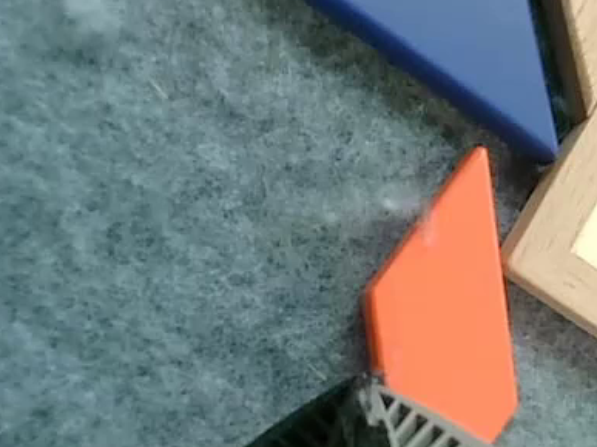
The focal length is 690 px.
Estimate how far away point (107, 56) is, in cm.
11.5
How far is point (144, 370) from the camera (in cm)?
11.9
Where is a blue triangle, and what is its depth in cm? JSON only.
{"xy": [426, 11], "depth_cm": 11.9}
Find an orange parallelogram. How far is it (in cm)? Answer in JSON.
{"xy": [441, 304], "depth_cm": 12.1}
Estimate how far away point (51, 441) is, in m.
0.116
